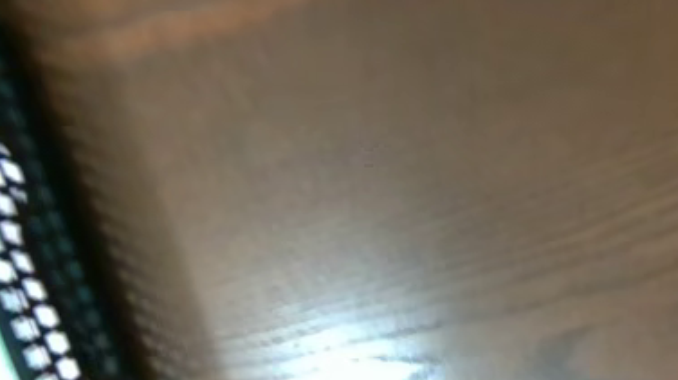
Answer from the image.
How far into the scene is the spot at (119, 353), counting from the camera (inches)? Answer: That's 11.5 inches.
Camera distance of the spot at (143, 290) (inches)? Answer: Roughly 11.8 inches from the viewpoint.
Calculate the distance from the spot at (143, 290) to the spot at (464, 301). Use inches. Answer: I'd say 6.3 inches.
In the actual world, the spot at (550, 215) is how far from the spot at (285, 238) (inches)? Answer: About 5.0 inches.
